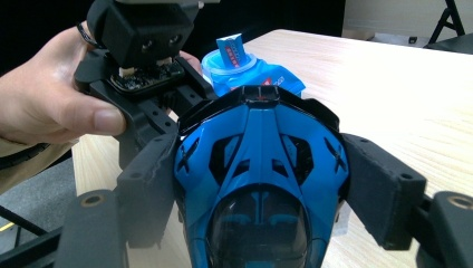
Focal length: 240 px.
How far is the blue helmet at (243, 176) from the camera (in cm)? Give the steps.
Real size ≈ 5.6 cm
Endpoints: (175, 176), (347, 176)
Apparent size = 347 − 175 = 172 px
Distance from the camera = focal length × real size / apparent size = 240 × 5.6 / 172 = 7.8 cm
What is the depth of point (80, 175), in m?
0.372
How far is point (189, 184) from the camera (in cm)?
7.8
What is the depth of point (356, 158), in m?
0.079
